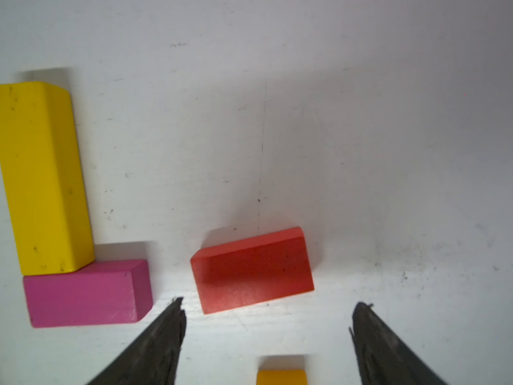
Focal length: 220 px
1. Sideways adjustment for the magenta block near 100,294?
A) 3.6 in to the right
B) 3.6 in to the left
B
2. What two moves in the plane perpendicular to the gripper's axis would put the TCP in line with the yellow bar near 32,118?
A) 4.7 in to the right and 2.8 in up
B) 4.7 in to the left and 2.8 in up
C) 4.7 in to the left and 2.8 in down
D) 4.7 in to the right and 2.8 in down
B
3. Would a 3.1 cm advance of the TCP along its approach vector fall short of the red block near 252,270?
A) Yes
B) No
B
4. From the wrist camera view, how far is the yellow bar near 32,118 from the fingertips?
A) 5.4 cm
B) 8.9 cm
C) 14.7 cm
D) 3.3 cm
C
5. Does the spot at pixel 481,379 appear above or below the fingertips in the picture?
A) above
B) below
B
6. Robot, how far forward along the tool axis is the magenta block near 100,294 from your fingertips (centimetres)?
1.8 cm.
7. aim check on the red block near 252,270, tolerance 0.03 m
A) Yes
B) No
A
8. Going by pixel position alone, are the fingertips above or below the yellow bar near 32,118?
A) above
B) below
B
